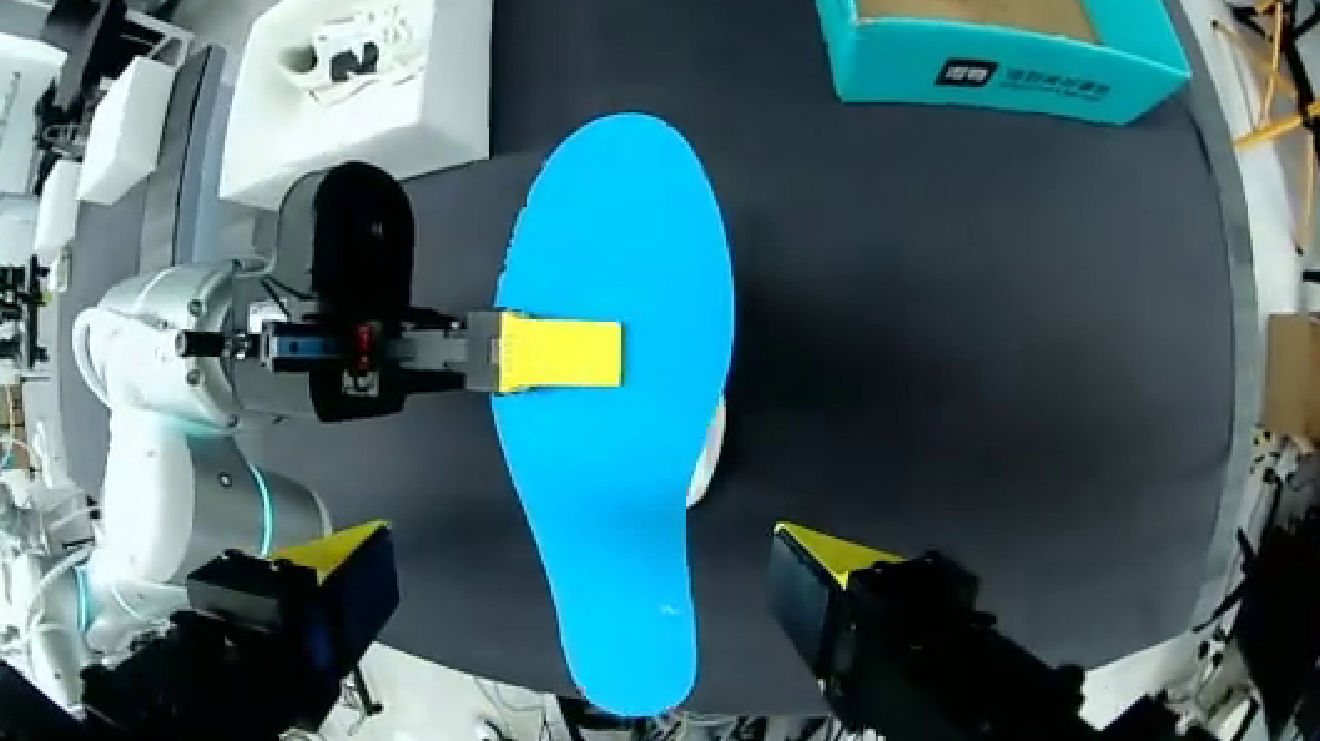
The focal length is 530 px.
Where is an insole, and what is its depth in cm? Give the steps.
Pixel: (622, 240)
Edge pixels: (492, 410), (711, 416)
Apparent span = √((711 - 492)² + (416 - 410)²) = 219 px
Real span ≈ 8.0 cm
Distance from the camera = focal length × real span / apparent span = 530 × 8.0 / 219 = 19.4 cm
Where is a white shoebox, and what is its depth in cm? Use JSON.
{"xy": [415, 121], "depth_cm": 45.9}
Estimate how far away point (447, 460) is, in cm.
61.2
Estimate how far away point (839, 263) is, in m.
0.460
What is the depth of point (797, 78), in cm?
46.6
